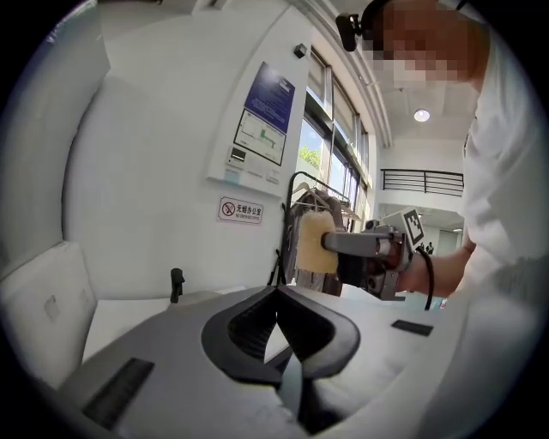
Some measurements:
depth from camera for the spot at (344, 147)
(in centimetres)
195.4
Is distance camera to the spot at (349, 186) smaller than 500 cm? Yes or no?
Yes.
Measure the spot at (340, 214) to the spot at (165, 187), straight line. (in centimetres)
90.9
